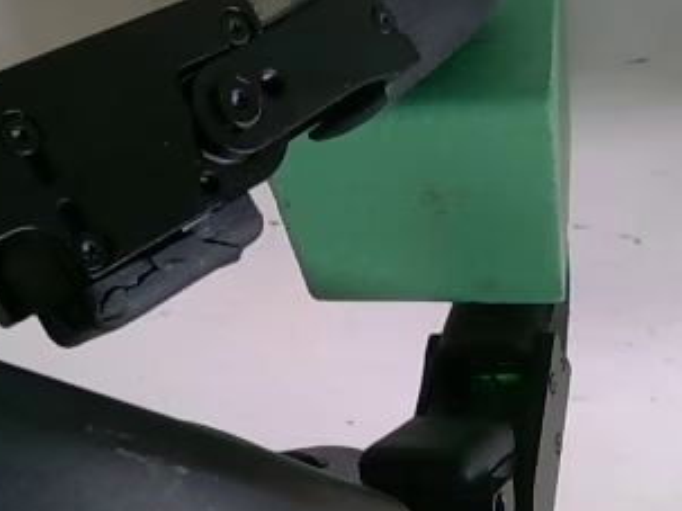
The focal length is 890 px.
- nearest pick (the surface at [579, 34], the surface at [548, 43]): the surface at [548, 43]
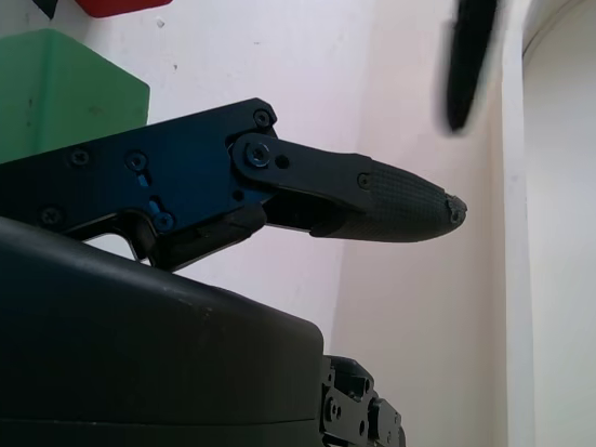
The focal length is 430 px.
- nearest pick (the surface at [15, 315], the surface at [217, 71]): the surface at [15, 315]
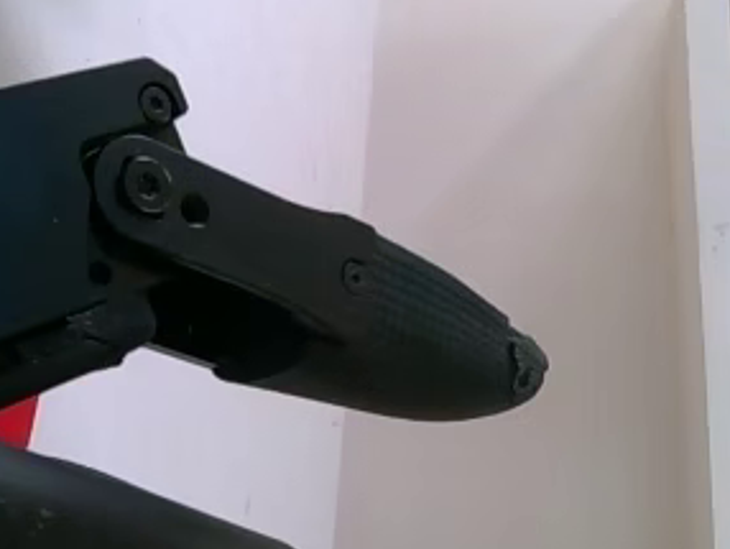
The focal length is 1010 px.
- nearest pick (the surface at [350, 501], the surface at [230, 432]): the surface at [230, 432]
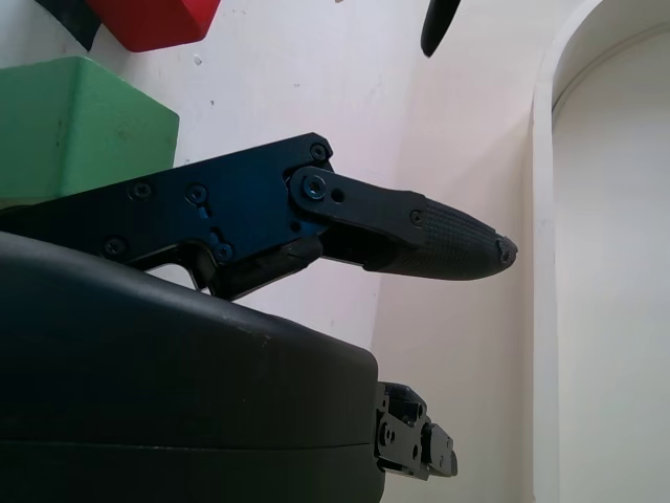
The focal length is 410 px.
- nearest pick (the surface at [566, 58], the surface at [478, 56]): the surface at [566, 58]
